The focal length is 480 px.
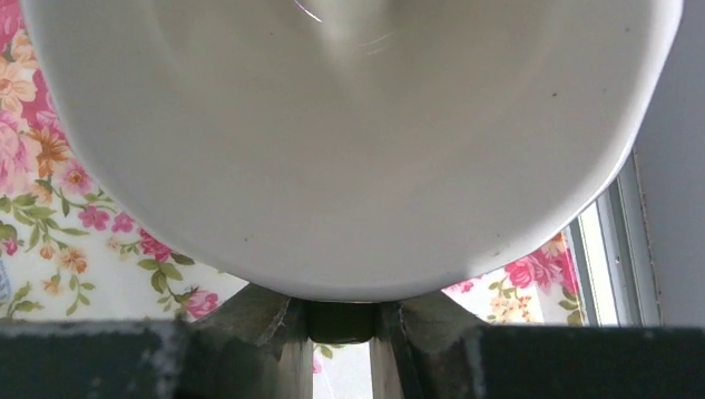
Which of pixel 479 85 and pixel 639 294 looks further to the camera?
pixel 639 294

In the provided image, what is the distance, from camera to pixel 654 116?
215mm

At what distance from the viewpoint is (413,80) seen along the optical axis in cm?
11.6

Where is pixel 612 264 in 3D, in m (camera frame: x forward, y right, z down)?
(0.241, 0.129, 0.032)

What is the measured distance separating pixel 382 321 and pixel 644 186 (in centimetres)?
21.0

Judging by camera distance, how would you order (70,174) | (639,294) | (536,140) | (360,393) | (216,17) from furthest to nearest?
1. (639,294)
2. (360,393)
3. (70,174)
4. (216,17)
5. (536,140)

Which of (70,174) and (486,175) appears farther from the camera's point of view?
(70,174)

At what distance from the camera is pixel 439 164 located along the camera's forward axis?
0.099m

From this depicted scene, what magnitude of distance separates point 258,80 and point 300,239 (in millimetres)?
44

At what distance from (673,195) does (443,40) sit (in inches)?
6.63

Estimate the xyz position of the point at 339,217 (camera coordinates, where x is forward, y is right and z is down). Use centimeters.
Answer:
(9.5, -0.3, 0.4)

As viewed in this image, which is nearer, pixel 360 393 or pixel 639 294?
pixel 360 393

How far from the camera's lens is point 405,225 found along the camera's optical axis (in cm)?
9.2

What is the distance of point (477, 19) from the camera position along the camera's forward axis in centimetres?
10.7

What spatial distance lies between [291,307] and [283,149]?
3.6cm

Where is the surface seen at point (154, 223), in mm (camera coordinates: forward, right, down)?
(85, -36, 4)

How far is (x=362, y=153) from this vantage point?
106 millimetres

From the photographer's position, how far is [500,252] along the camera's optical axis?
3.32 inches

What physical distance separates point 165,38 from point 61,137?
0.302 ft

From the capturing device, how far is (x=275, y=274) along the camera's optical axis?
8.8cm

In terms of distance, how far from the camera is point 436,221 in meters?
0.091

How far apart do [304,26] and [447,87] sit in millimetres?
46

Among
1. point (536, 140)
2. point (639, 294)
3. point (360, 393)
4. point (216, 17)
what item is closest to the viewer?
point (536, 140)
